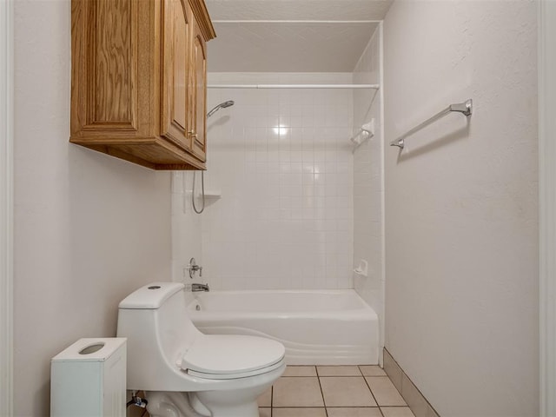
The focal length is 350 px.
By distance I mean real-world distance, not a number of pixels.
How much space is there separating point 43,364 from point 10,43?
3.05ft

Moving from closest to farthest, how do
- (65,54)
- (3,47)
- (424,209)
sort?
(3,47) < (65,54) < (424,209)

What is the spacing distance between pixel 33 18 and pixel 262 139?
230cm

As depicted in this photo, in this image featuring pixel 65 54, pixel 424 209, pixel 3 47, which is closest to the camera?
pixel 3 47

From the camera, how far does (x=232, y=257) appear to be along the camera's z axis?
3234 millimetres

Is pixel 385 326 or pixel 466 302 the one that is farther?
pixel 385 326

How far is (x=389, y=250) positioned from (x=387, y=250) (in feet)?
0.21

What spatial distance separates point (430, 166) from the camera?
1639 mm

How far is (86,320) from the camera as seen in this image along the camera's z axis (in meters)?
1.33

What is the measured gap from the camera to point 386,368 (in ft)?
7.62

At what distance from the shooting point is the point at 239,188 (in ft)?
10.7

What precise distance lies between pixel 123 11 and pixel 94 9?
4.4 inches

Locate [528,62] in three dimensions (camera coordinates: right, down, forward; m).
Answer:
(0.72, -0.42, 1.01)

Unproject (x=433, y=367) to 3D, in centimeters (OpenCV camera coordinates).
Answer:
(72, 74, 163)

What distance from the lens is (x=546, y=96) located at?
0.90m

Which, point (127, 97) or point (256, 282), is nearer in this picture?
point (127, 97)

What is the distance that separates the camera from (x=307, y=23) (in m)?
2.42

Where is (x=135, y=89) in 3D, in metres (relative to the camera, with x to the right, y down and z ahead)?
(-0.48, -0.41, 1.20)

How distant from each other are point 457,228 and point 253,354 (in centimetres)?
101

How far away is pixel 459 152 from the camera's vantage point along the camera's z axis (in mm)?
1386

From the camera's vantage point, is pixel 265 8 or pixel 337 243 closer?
pixel 265 8

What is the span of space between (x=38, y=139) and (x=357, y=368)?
7.40ft

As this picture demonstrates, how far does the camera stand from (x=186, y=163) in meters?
1.94
